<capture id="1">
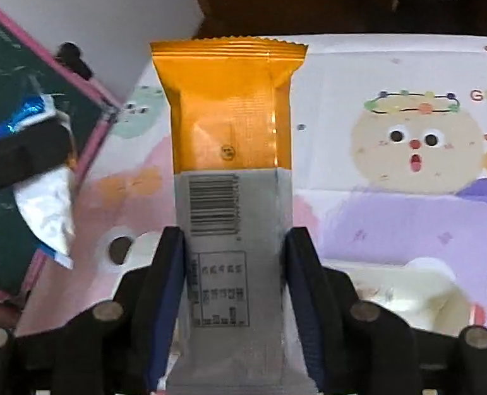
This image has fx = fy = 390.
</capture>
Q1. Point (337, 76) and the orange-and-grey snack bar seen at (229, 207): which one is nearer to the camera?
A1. orange-and-grey snack bar seen at (229, 207)

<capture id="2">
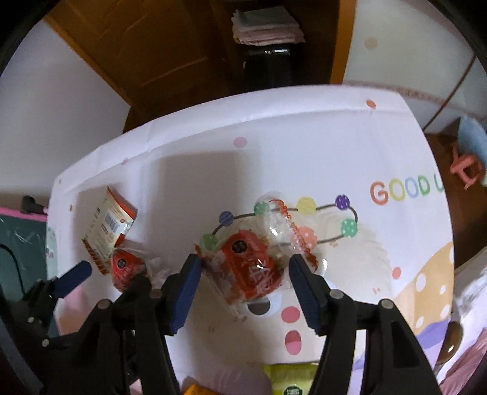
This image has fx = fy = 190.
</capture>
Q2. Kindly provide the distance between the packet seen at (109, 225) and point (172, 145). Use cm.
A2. 11.1

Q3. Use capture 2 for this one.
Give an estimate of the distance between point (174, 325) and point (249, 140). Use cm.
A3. 15.2

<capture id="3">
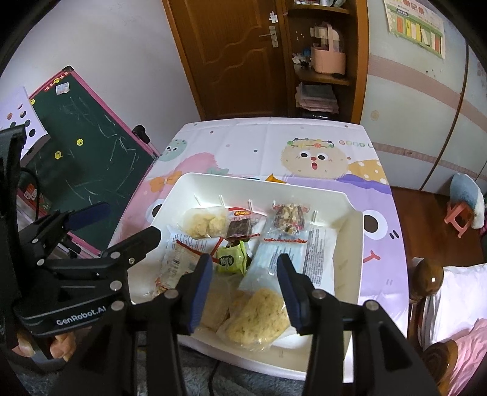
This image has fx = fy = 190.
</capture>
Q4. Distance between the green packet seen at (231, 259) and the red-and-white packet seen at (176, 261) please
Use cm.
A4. 8.4

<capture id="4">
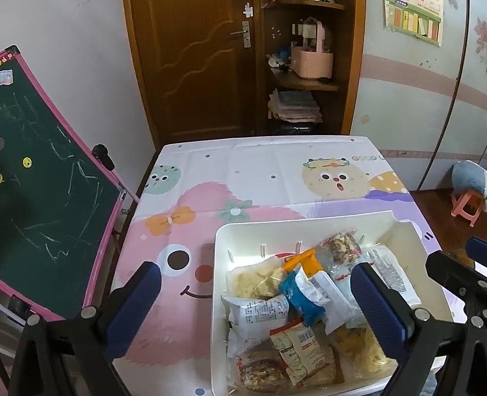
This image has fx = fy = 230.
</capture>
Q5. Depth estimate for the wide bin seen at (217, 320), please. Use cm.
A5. 24.8

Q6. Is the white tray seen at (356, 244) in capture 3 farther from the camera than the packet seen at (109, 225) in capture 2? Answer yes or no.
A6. Yes.

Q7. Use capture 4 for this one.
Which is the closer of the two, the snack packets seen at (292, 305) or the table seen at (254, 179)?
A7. snack packets

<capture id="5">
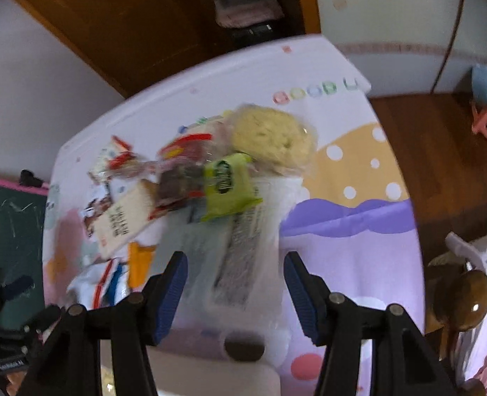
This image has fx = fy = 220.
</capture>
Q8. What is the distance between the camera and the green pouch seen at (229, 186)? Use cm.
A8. 17.5

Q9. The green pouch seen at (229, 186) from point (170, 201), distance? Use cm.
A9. 6.8

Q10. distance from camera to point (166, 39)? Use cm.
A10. 101.9

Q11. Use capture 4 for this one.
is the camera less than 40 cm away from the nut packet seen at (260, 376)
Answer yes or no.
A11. Yes.

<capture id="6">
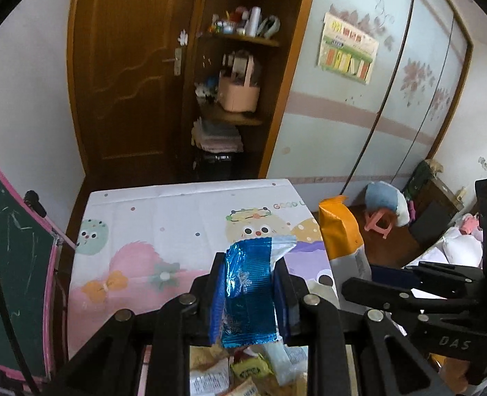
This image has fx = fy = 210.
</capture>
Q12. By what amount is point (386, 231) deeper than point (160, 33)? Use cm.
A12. 65.5

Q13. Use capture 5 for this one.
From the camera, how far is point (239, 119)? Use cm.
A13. 20.8

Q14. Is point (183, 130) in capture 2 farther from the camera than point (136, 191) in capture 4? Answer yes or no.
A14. No.

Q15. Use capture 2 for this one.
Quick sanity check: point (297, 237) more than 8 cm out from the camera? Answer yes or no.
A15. Yes.

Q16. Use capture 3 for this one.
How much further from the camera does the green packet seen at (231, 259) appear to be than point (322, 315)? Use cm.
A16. 20.1

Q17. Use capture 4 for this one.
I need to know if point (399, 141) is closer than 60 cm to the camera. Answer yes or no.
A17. No.

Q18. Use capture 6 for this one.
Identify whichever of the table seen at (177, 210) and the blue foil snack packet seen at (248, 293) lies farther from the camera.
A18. table

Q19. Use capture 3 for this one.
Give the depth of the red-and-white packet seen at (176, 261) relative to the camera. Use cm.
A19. 26.2

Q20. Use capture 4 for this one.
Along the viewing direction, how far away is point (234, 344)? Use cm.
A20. 25.0

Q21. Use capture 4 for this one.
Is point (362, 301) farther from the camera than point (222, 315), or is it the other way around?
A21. point (222, 315)

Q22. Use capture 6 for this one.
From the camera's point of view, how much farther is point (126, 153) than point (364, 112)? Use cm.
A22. 40.7

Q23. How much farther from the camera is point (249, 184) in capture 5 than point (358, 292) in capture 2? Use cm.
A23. 5.7

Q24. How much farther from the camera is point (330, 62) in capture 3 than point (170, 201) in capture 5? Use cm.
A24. 47.3

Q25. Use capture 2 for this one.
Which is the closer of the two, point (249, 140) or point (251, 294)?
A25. point (251, 294)

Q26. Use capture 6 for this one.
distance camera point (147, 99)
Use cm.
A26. 122.7

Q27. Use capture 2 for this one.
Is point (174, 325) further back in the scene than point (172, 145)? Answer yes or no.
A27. No.

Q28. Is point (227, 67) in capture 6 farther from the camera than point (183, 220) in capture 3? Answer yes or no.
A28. Yes.

